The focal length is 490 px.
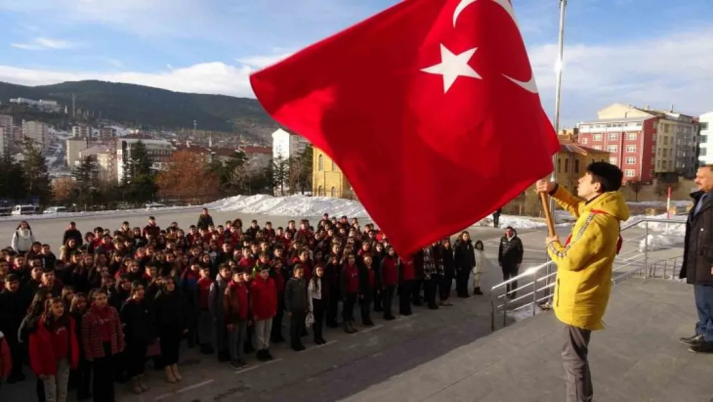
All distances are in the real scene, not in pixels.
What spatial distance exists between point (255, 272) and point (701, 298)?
21.0 feet

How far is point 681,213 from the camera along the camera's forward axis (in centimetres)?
3500

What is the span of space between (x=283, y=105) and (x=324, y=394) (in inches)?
182

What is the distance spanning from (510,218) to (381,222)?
28.3 meters

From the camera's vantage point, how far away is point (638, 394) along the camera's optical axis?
4.53m

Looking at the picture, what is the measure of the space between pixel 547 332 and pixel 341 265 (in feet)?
15.5

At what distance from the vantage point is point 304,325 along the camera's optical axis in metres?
9.09

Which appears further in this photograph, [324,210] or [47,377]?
[324,210]

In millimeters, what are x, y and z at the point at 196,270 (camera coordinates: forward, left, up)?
(9094, 2954, -1284)

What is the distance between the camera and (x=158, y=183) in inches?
2117

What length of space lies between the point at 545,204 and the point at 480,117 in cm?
84

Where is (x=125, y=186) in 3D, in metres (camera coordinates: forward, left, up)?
(49.75, 23.38, 1.50)

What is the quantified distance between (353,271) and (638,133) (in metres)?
69.5

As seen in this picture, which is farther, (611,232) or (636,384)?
(636,384)

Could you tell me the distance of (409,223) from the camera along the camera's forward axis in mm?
3605

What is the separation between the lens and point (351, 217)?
3334 cm

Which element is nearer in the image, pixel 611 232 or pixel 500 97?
pixel 611 232

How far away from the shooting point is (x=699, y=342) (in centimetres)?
550

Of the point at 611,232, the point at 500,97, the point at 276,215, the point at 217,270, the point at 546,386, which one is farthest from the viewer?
the point at 276,215

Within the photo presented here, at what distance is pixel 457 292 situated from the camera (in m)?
13.4

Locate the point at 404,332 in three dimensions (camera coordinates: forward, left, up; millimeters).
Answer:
(10000, -974, -2667)

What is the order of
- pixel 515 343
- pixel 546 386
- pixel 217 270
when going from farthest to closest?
pixel 217 270, pixel 515 343, pixel 546 386

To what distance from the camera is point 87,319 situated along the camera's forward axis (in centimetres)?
639
